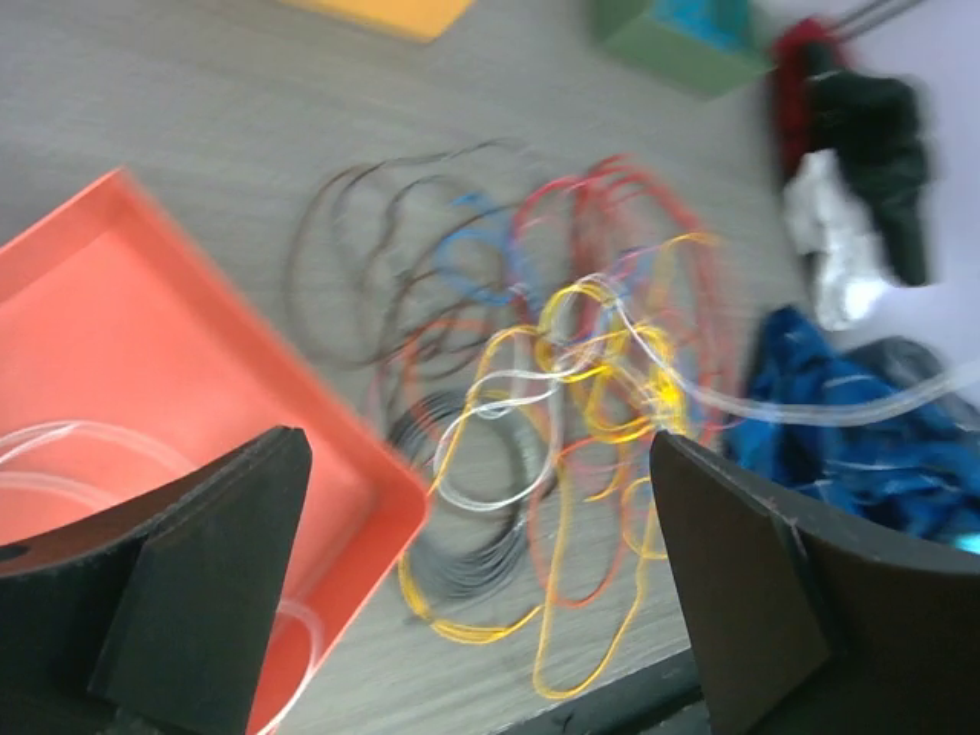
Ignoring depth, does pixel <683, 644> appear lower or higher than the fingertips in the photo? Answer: lower
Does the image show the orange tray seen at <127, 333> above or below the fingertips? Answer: above
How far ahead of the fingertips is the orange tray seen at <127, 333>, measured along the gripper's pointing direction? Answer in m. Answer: 0.110
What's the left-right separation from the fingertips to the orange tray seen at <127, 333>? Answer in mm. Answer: 165 to the left
